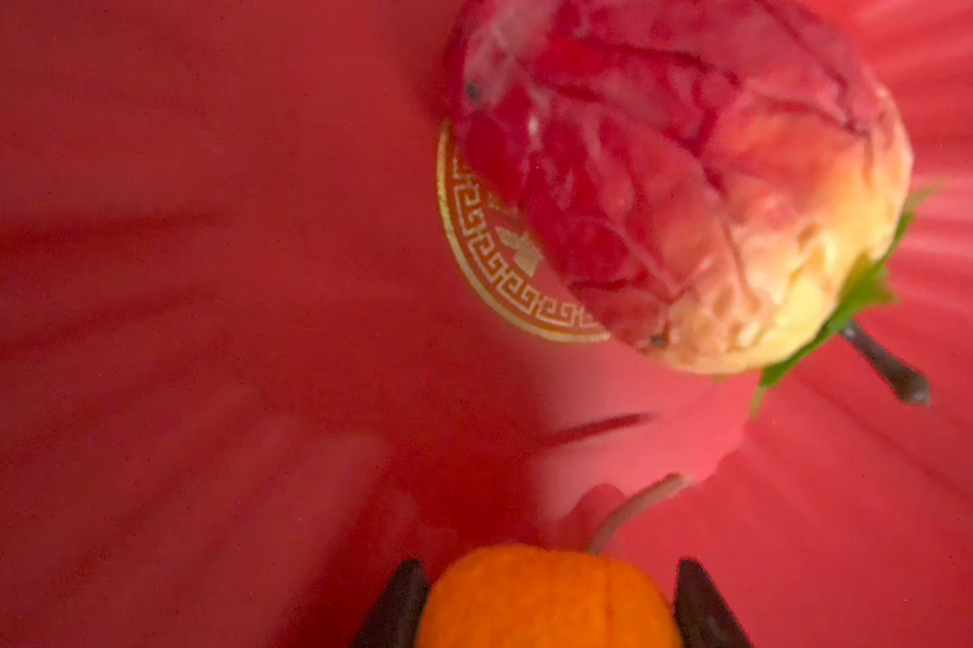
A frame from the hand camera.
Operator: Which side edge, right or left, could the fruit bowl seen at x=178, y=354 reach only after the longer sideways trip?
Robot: right
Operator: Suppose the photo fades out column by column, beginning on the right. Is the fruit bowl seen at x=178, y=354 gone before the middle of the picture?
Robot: no
